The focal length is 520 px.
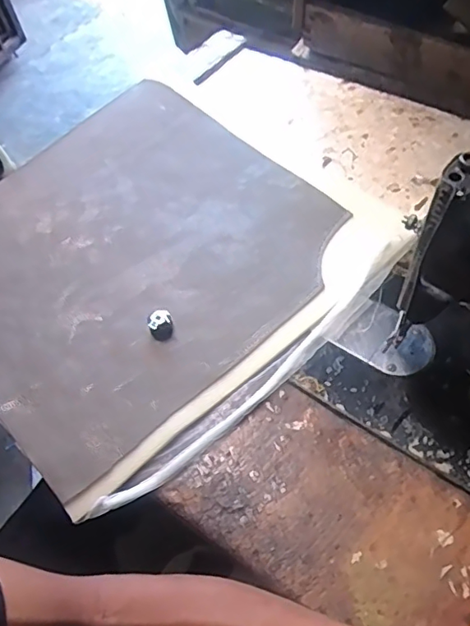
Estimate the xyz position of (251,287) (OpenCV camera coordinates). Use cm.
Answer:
(1.6, -2.4, 53.3)

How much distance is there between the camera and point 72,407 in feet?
1.507

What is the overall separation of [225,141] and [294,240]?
18.3cm

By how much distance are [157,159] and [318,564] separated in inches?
19.14

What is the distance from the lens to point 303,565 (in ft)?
1.238

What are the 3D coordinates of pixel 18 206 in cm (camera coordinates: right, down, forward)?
(-24.5, -11.7, 60.7)

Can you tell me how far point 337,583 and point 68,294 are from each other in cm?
36.8

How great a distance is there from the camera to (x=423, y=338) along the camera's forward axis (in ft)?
1.597

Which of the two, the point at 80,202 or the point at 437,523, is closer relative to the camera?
the point at 437,523

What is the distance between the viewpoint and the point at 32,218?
595 millimetres

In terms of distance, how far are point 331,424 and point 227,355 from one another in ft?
0.370

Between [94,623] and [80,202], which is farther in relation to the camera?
[80,202]

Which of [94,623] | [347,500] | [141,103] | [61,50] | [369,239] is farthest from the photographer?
[61,50]

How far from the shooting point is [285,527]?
0.395 metres

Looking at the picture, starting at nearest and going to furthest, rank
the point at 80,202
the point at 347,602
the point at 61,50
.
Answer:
the point at 347,602, the point at 80,202, the point at 61,50

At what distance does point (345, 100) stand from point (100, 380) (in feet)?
1.612

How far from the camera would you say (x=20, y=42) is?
2.218 m

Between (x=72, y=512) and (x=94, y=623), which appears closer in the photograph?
(x=94, y=623)

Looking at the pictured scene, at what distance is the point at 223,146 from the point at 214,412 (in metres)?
0.353

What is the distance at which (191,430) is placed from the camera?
445 millimetres

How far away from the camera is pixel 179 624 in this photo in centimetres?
30.3

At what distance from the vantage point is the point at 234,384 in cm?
46.8

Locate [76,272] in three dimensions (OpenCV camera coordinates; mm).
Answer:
(-167, -40, 556)
